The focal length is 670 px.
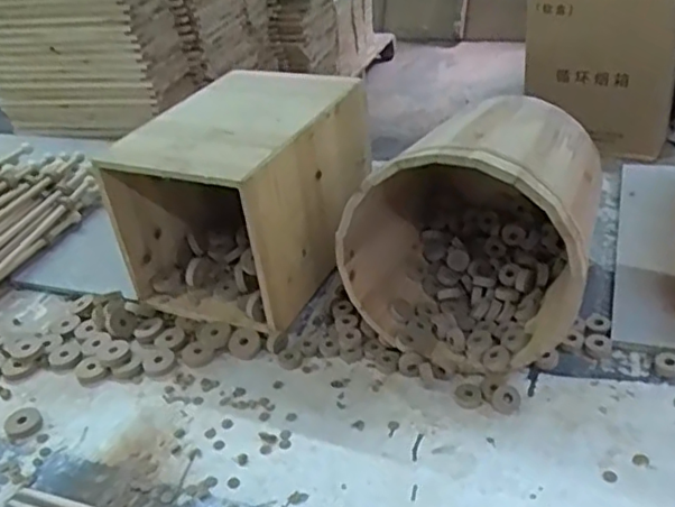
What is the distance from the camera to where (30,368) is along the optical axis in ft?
2.44

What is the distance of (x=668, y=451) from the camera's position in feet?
1.86

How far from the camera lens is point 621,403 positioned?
0.62 m

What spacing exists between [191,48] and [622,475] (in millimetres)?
1125

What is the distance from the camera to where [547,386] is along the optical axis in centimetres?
64.5

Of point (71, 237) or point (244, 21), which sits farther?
point (244, 21)

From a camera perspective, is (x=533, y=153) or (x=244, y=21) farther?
(x=244, y=21)

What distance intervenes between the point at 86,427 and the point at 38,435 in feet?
0.15

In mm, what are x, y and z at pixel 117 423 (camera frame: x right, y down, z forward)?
(-220, 170, 670)

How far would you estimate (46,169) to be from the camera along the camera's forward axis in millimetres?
1007

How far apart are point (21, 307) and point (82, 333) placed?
0.13 m

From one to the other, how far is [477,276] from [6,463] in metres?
0.51

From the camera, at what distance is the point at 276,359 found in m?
0.72

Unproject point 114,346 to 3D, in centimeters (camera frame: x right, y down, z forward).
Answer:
(-24.8, 10.3, 74.7)

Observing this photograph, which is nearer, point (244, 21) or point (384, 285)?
point (384, 285)

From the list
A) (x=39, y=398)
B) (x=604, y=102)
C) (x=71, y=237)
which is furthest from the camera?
(x=604, y=102)

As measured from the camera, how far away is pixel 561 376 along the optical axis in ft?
2.15

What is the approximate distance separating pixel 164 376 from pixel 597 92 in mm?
1760

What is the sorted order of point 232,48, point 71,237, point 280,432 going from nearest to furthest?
1. point 280,432
2. point 71,237
3. point 232,48

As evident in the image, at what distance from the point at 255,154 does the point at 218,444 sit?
0.938 feet

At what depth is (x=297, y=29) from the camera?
1697 mm

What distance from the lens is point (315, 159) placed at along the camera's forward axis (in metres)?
0.74

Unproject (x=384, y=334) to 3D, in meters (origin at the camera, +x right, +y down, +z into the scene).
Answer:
(0.048, 0.083, 0.685)
